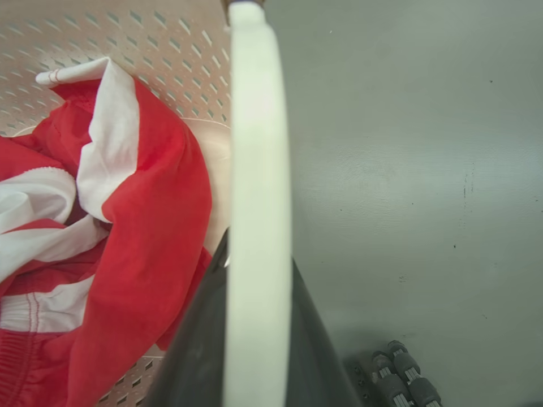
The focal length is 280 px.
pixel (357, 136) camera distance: 333 mm
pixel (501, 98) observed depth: 323 mm
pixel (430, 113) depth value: 329 mm
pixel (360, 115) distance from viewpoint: 335 mm
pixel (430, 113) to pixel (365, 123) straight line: 75 mm
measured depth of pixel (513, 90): 322 mm
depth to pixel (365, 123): 334 mm
